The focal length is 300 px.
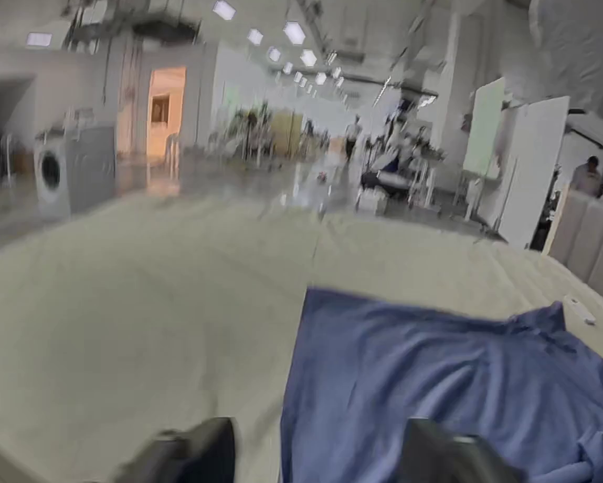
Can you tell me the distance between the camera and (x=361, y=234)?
0.930m

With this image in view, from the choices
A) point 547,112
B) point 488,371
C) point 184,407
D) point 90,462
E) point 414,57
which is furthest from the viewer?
point 414,57

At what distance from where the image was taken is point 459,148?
207.80 inches

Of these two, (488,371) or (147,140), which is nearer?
(488,371)

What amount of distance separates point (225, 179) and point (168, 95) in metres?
3.846

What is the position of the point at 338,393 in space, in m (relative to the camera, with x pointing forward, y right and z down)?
(0.322, 0.044, 0.180)

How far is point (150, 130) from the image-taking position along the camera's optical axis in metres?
6.651

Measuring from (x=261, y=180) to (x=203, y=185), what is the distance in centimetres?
92.9

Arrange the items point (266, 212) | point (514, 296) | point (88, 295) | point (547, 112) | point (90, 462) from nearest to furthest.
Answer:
point (90, 462)
point (88, 295)
point (514, 296)
point (266, 212)
point (547, 112)

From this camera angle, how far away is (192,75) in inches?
246.23

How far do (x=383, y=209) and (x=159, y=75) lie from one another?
646.7cm

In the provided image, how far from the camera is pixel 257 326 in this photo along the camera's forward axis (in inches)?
17.39

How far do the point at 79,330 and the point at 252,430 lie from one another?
1.051 ft

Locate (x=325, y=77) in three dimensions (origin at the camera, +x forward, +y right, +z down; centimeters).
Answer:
(692.3, 53.2, -416.9)

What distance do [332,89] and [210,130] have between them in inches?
122.80

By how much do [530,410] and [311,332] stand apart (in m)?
0.363

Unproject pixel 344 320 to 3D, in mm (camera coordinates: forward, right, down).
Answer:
(467, 69, 126)

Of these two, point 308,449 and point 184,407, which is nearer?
point 308,449

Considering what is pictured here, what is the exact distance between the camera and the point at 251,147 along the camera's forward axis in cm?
640.6

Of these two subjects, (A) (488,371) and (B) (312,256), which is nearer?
(A) (488,371)

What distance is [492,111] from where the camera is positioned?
135.50 inches

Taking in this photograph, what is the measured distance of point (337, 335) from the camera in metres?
0.431

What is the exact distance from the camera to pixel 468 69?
15.908 feet
